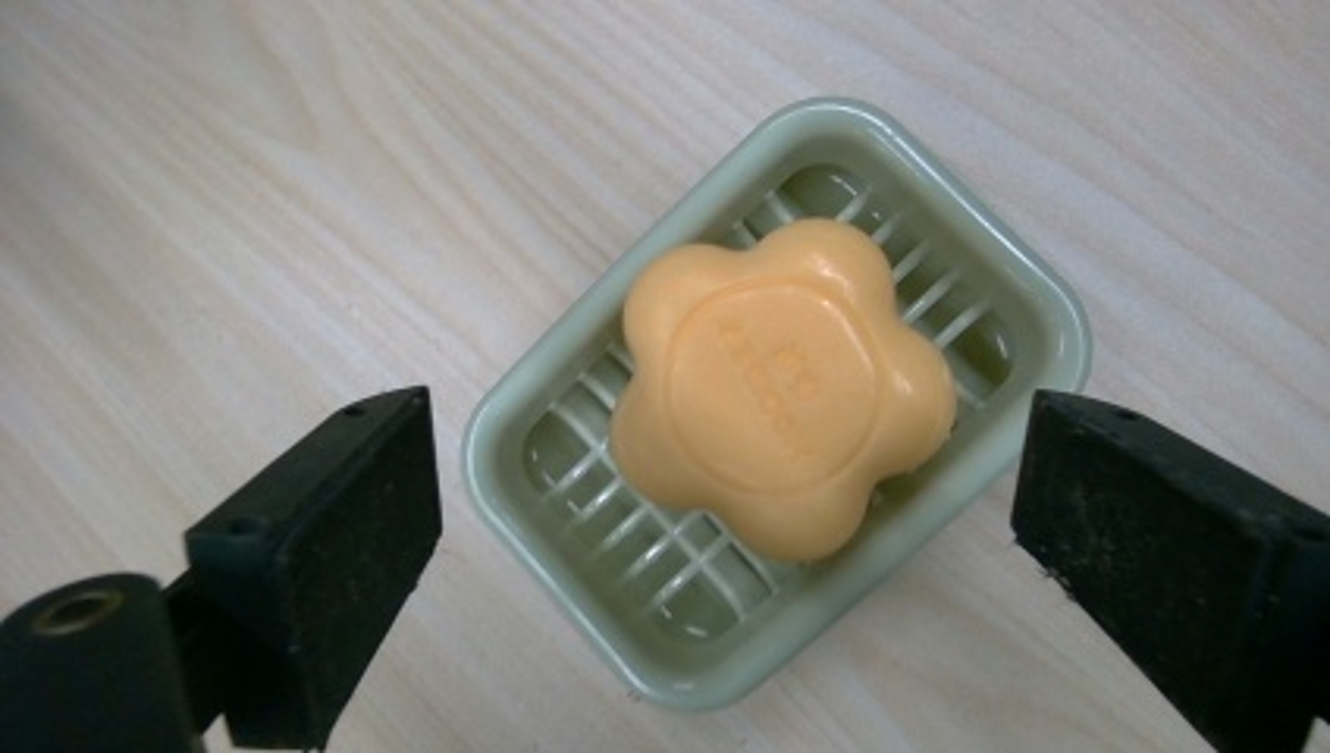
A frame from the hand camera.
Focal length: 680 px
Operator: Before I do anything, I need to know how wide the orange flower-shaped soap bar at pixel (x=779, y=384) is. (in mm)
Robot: 63 millimetres
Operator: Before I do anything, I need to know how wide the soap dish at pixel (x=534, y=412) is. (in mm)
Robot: 121 millimetres
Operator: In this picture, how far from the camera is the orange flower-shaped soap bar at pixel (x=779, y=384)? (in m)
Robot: 0.122 metres
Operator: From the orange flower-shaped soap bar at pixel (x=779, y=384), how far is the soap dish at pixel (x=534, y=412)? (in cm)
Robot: 6.3 centimetres
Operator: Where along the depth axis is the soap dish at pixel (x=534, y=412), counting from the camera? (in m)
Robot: 0.158 metres
